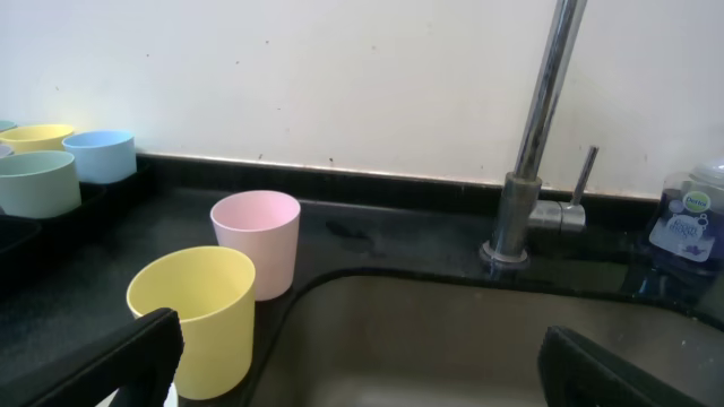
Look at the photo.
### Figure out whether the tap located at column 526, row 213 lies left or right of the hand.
I'm going with right.

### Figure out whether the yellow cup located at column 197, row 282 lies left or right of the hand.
I'm going with left.

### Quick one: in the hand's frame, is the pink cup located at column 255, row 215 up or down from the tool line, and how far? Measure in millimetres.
Shift 102 millimetres down.

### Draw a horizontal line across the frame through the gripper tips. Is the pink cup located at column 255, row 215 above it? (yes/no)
Yes.

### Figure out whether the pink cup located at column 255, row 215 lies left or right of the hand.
I'm going with left.

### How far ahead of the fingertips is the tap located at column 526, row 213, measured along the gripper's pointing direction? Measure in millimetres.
About 270 millimetres along the axis.

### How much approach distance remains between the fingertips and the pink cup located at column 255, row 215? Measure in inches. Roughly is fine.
Around 10 inches forward.

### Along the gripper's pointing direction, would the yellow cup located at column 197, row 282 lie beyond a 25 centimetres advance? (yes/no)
No.

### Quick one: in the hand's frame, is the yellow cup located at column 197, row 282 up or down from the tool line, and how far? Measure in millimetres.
You'd move 106 millimetres down.

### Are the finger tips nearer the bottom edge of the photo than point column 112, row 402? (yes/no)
No.

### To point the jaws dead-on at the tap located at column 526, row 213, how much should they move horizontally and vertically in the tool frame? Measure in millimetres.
You'd move 168 millimetres right and 112 millimetres down.

